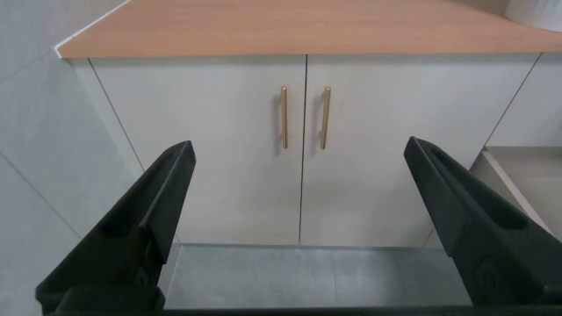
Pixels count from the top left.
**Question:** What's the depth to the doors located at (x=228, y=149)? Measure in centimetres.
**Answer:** roughly 64.5 cm

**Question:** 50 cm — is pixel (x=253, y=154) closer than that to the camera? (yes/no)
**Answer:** no

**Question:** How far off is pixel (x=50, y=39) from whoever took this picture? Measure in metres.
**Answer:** roughly 0.475 m

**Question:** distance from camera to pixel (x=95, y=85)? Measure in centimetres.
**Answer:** roughly 54.4 cm

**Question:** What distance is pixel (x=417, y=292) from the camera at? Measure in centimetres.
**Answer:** roughly 90.5 cm

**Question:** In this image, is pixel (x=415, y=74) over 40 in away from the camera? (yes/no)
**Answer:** no

